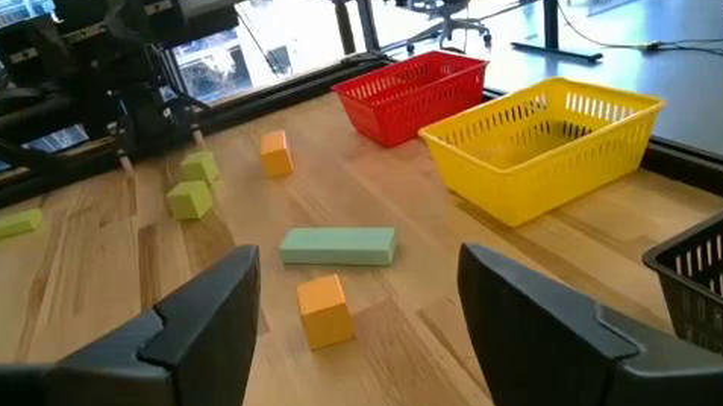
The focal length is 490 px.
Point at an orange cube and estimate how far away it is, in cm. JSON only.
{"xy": [325, 312], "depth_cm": 29.4}
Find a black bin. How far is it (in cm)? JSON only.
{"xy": [722, 264], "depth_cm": 25.6}
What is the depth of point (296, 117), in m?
0.70
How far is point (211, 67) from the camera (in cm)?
341.4
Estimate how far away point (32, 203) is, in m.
0.65
